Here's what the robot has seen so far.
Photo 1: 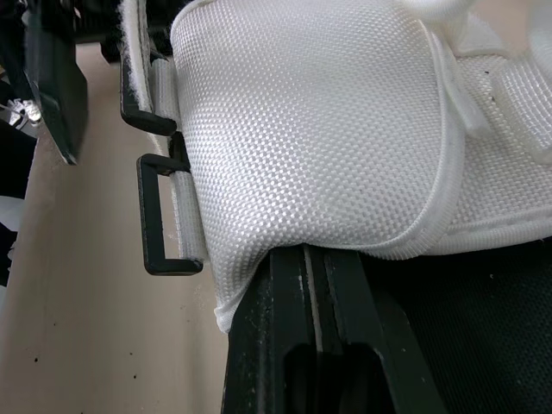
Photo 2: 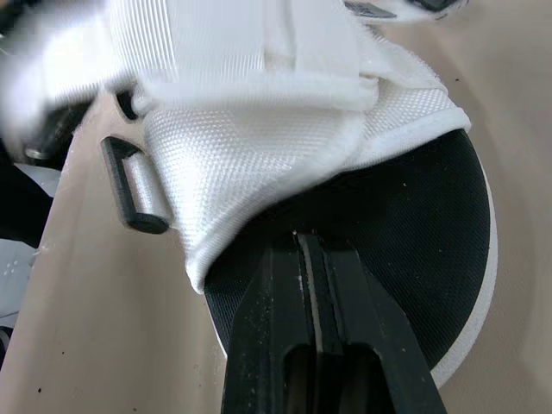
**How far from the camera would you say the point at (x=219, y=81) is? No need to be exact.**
78 mm

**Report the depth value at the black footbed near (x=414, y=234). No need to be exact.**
96 mm

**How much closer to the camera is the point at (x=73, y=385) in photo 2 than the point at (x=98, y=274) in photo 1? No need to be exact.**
22 mm

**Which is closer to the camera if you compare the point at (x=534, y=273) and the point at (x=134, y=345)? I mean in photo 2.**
The point at (x=534, y=273)

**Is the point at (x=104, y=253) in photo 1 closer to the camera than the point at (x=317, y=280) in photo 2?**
No

